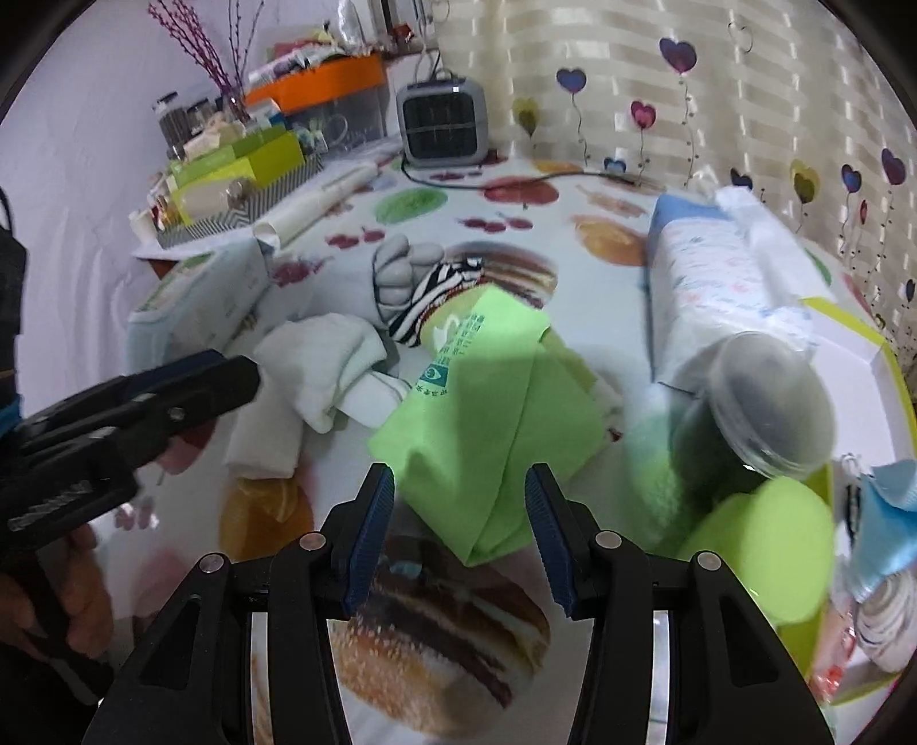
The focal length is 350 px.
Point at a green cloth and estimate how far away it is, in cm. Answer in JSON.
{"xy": [498, 404], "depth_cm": 14.0}
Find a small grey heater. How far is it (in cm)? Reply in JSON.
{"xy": [441, 114], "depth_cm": 35.9}
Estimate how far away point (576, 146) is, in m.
0.452
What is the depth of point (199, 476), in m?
0.174
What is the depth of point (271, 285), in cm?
29.1
